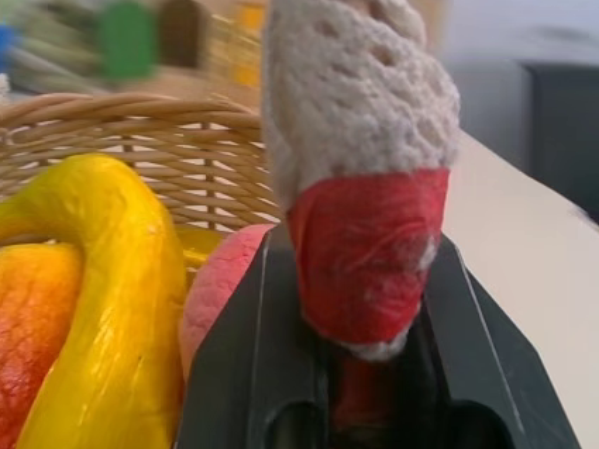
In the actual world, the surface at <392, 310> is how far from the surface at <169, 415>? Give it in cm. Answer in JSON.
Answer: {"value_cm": 7.0}
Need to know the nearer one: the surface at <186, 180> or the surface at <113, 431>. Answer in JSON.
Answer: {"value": "surface at <113, 431>"}
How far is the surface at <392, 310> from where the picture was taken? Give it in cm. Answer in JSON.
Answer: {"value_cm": 6.1}
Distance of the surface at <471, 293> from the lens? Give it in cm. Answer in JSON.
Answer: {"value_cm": 6.9}
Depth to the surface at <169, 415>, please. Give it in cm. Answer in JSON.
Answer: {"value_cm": 11.3}
